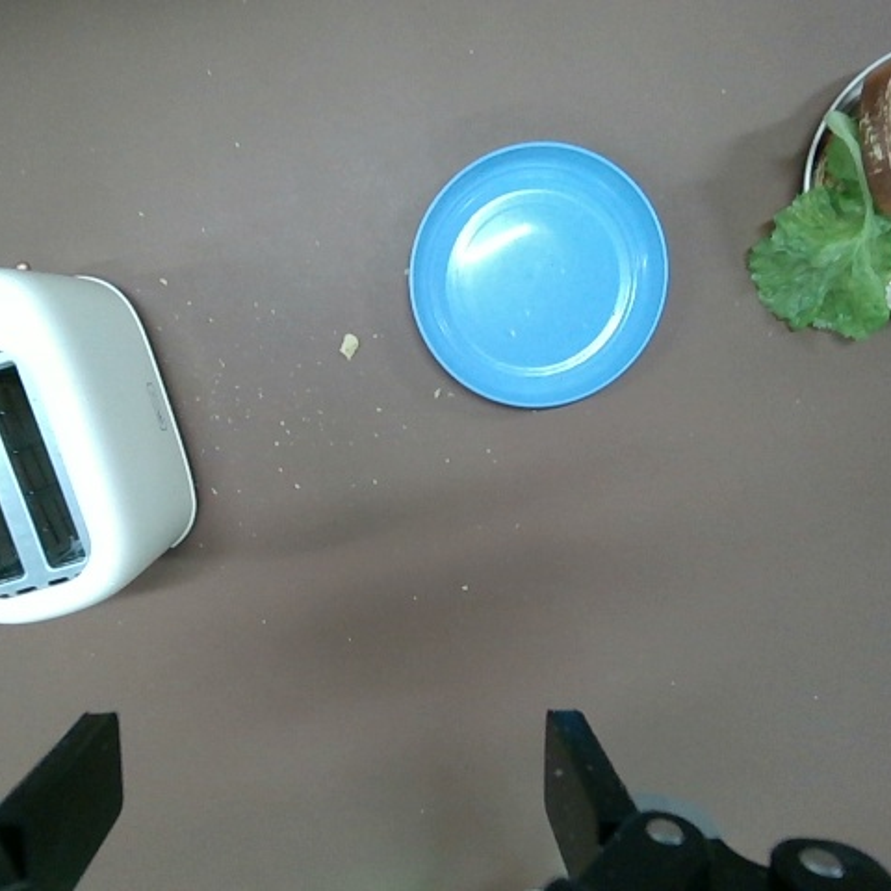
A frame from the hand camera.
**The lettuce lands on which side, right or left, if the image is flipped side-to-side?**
left

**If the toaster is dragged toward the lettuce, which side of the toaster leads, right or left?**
right

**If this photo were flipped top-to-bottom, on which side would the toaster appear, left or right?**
left

